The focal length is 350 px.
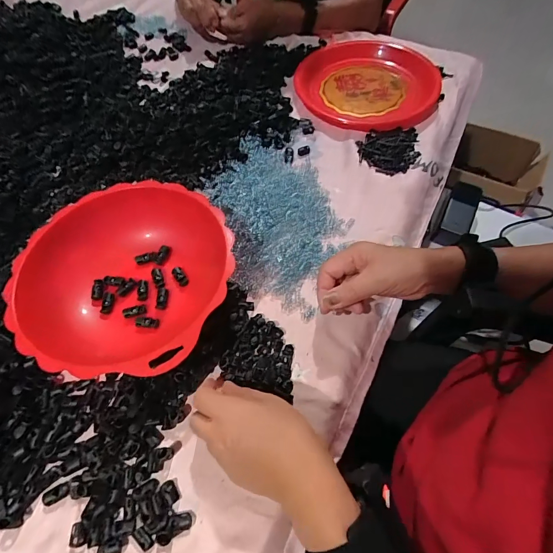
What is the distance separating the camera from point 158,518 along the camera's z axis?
327 mm

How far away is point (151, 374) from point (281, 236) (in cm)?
24.8

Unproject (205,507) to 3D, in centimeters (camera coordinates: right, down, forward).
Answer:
(-6.8, 22.1, 33.5)

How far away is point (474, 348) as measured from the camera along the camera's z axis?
0.51m

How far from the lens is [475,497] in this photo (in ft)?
1.05

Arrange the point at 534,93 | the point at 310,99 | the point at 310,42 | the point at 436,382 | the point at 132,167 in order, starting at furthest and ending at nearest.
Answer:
the point at 534,93
the point at 310,42
the point at 310,99
the point at 132,167
the point at 436,382

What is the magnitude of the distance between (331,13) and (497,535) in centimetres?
94.2

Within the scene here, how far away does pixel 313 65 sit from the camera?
69.5 centimetres

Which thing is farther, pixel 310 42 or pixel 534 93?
pixel 534 93

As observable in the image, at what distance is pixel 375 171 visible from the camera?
0.55 meters

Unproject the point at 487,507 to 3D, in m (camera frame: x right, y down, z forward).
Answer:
(0.186, 0.203, 0.307)

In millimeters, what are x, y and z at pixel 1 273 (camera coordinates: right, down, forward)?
(-360, -4, 458)

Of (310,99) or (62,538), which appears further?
(310,99)

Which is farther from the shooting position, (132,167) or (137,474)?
(132,167)

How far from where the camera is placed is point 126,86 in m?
0.68

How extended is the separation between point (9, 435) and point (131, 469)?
132 mm

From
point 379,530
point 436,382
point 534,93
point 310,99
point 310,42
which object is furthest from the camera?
point 534,93

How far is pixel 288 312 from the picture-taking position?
17.23 inches

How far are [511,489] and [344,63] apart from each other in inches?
29.41

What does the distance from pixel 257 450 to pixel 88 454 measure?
18.5 cm

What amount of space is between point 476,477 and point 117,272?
0.47m

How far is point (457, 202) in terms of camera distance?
0.68 m

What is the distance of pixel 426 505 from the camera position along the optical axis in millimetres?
361
